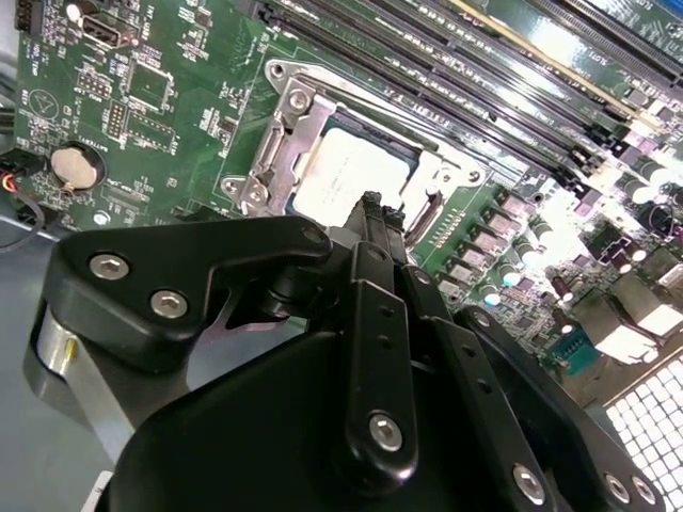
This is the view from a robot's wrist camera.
(1) From the camera, how far is the cpu at (342, 171)?
(A) 83.7cm (B) 17.9cm (C) 38.8cm
Solution: (B)
(2) Pixel (133, 414) further away than the cover at (279, 148)?
(A) Yes (B) No
Solution: (B)
(3) Estimate how far from the lens pixel (514, 268) is.
(A) 4.7cm (B) 10.0cm (C) 20.9cm
Solution: (C)
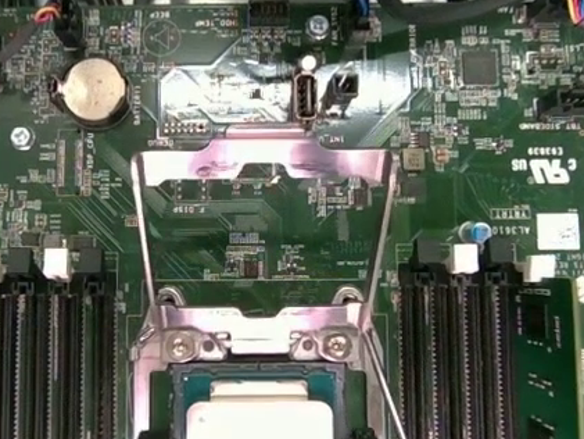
(4) From the camera, how far is pixel (257, 11)?
(A) 11.0cm (B) 17.6cm
Solution: (B)
(5) Estimate how far from the lens the cpu cover at (190, 164) is.
(A) 16.8cm (B) 25.2cm
Solution: (A)
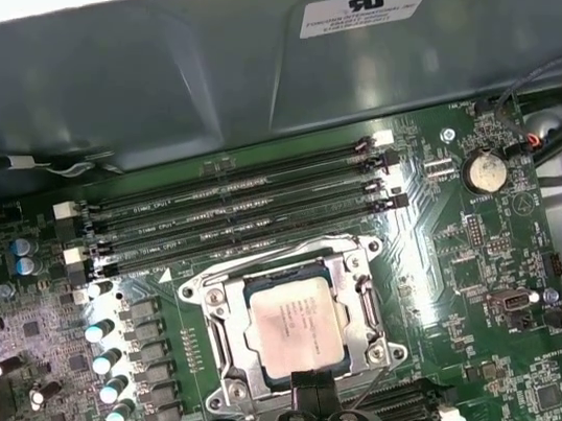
(6) From the camera, how far is the cpu cover at (359, 297)?
(A) 10.6cm (B) 70.9cm (C) 20.0cm (D) 37.6cm
Solution: (C)
(7) Estimate how far from the lens pixel (13, 373) is.
(A) 12.5cm (B) 19.2cm
Solution: (B)
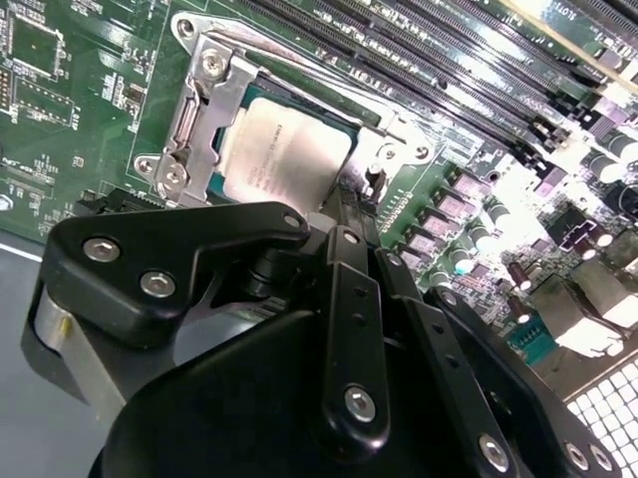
(8) From the camera, how far is pixel (495, 159)?
(A) 15.3cm (B) 8.5cm (C) 27.6cm (D) 4.8cm
Solution: (A)
(9) Estimate how far from the lens the cpu at (284, 160) is.
(A) 8.9cm (B) 5.4cm (C) 24.3cm (D) 14.7cm
Solution: (D)
